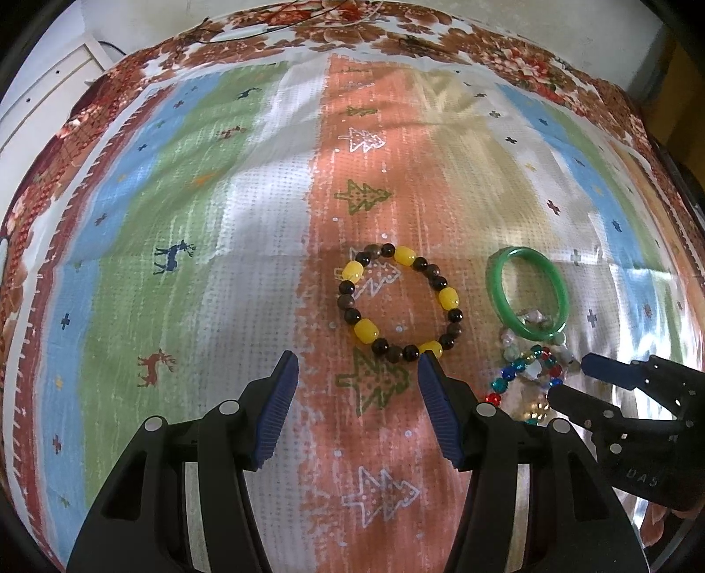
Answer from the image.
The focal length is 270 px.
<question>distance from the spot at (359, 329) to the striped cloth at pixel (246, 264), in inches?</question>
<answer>Roughly 3.3 in</answer>
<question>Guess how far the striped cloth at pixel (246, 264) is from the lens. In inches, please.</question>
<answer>Roughly 6.6 in</answer>
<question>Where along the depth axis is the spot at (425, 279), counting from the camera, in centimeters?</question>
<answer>Roughly 17.4 cm</answer>
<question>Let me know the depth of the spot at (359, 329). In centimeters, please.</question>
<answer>Roughly 15.2 cm</answer>
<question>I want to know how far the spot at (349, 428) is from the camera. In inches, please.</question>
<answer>Roughly 5.2 in</answer>
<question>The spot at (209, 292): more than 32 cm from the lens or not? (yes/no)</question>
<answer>No</answer>
